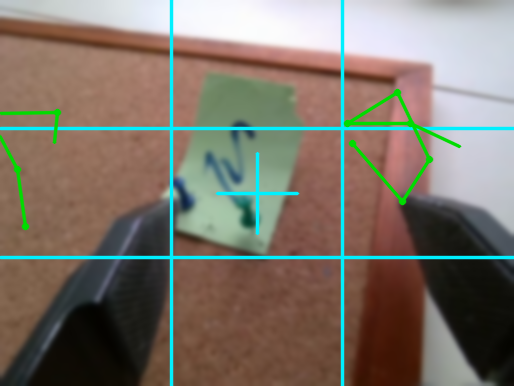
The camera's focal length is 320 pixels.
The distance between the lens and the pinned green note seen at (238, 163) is 0.142m.
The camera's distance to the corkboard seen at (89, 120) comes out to 0.169m.
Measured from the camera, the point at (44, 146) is 0.159m away.
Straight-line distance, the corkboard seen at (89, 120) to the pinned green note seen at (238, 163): 0.090m.
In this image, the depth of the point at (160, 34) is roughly 0.218m.
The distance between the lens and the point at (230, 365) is 0.094m.
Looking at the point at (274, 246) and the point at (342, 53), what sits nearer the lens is the point at (274, 246).
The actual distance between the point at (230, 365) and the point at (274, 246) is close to 0.042m.
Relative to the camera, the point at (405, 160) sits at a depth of 0.135m.
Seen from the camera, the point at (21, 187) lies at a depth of 0.143m.
